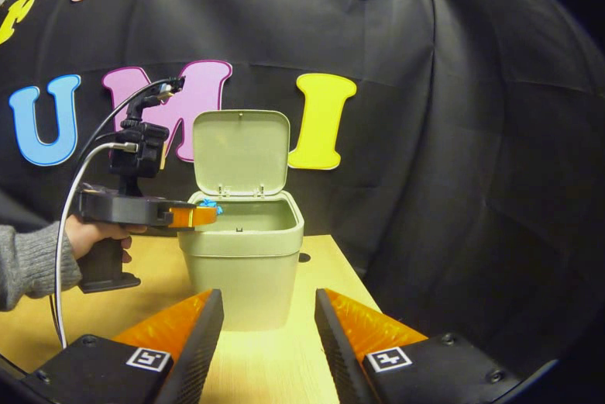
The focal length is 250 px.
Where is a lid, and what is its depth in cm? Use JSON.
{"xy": [239, 136], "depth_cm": 46.8}
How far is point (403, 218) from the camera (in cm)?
72.7
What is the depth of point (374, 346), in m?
0.08
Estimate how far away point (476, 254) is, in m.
0.50
